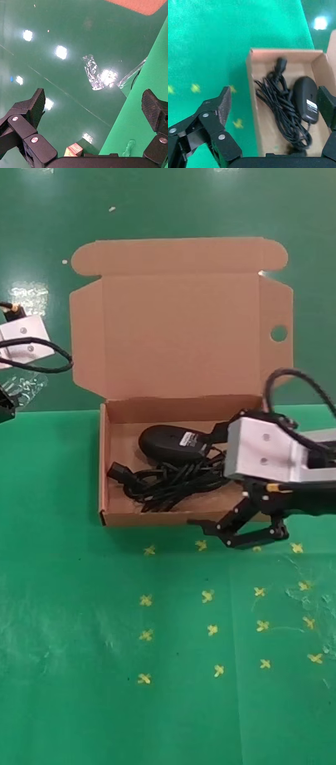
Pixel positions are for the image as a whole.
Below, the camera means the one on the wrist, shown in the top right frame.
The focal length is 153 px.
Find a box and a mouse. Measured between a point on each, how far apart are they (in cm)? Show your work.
Box: pixel (251, 76), depth ≈ 30.5 cm
Mouse: pixel (306, 99), depth ≈ 32.9 cm
Difference in the image plane ≈ 12.6 cm
Depth difference = 32.9 − 30.5 = 2.4 cm
Straight-line distance = √(difference in the image plane² + depth difference²) = √(12.6² + 2.4²) = 12.8 cm
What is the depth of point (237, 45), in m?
0.358
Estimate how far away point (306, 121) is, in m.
0.318
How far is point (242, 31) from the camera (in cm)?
37.6
